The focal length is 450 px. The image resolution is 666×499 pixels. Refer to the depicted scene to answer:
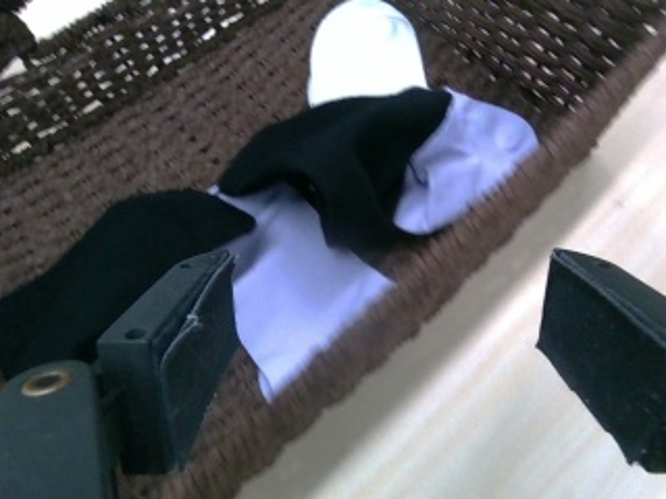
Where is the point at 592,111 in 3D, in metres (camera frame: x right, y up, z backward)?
(0.099, 0.053, -0.168)

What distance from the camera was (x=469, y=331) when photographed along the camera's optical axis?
25.5 centimetres

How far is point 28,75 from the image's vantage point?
0.869 ft

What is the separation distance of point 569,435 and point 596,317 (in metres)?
0.193

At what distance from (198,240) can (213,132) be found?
0.100 m

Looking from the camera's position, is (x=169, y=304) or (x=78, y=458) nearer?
(x=78, y=458)

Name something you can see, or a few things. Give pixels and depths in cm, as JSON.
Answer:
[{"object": "white sock", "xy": [294, 275], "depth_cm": 26.2}, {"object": "bare bench", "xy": [571, 414], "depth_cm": 23.8}, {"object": "black sock", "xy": [100, 271], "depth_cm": 23.7}]

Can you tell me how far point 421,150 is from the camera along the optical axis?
0.860ft

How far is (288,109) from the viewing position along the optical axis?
31.2 cm

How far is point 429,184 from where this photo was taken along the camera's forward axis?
0.836 feet

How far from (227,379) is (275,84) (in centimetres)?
20.3

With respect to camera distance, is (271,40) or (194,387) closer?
(194,387)

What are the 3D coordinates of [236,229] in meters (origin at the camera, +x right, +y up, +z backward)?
(-0.052, 0.011, -0.244)

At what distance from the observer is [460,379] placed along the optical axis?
0.245 metres

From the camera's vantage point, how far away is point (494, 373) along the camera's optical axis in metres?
0.247

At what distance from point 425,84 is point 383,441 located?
230 millimetres

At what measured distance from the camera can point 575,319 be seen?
8.6cm
